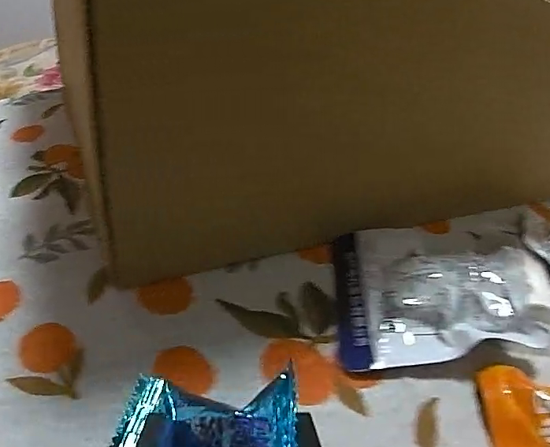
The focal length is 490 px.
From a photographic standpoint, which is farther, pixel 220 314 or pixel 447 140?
pixel 447 140

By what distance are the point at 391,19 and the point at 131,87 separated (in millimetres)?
82

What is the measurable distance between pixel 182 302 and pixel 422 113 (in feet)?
0.38

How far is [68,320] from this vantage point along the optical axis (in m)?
0.16

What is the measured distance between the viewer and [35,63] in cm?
105.8

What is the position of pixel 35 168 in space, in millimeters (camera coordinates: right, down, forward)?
(-124, -33, 232)

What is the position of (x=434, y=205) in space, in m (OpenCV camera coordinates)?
(0.077, -0.010, 0.226)

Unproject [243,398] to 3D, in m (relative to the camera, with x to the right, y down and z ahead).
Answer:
(-0.010, 0.055, 0.146)

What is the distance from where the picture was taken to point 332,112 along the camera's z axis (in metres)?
0.16

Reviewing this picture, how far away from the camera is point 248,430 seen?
10.7 cm

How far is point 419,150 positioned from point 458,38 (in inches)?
2.04

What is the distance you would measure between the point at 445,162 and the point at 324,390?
0.12 metres

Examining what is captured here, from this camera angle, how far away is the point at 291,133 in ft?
0.52

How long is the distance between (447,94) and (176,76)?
0.344 feet

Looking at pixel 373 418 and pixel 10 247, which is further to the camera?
pixel 10 247

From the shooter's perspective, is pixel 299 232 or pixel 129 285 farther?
pixel 299 232

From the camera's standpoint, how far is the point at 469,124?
7.70 inches

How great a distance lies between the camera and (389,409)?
0.15 meters

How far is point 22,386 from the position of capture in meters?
0.14

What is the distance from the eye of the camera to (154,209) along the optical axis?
0.16 meters

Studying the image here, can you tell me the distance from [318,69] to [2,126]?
218 mm

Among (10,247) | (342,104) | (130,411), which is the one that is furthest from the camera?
(10,247)

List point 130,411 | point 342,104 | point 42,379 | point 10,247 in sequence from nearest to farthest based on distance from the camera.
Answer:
point 130,411
point 42,379
point 342,104
point 10,247
